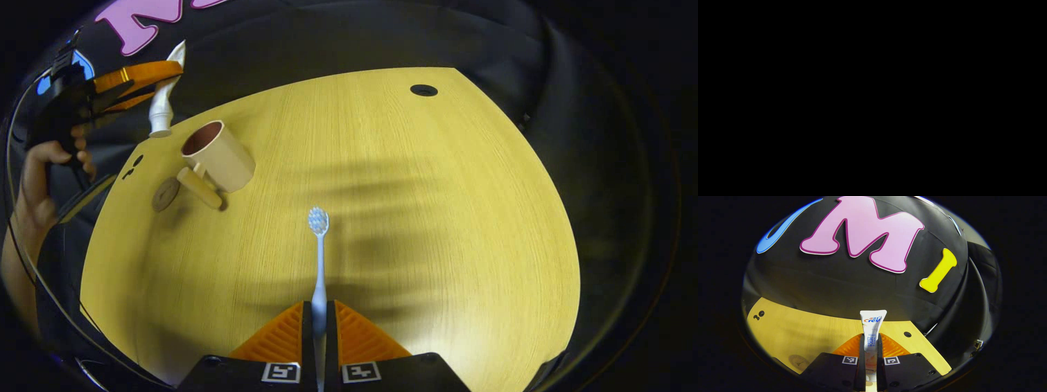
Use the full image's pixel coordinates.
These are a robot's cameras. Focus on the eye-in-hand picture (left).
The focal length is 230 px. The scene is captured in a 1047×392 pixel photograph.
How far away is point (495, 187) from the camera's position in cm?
25.5

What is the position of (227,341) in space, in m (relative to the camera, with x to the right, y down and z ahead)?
(-0.143, 0.205, 0.188)

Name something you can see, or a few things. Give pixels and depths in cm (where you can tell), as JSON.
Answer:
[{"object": "toothbrush", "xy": [318, 257]}, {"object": "desktop", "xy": [426, 229], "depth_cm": 24.3}, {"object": "coaster", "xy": [165, 194], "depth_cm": 35.0}, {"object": "toothpaste", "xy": [162, 100]}, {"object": "cup", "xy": [218, 157], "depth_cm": 26.1}]

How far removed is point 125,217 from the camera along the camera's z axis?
348 millimetres

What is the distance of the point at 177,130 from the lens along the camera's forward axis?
513 millimetres

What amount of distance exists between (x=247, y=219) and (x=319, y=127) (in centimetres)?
21.4

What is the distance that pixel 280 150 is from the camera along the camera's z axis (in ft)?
1.17

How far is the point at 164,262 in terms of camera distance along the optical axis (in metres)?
0.26

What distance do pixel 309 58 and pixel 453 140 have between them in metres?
0.36

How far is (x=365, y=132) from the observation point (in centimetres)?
34.6

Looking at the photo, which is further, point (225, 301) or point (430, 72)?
point (430, 72)

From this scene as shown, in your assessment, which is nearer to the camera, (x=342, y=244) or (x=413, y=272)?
(x=413, y=272)

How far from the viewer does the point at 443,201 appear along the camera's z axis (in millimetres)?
259

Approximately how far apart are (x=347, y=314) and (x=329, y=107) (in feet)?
1.32

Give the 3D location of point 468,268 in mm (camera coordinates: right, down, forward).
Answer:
(134, 86, 208)

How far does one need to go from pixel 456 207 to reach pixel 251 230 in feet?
0.88

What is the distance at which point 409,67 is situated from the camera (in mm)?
454

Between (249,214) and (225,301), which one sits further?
(249,214)
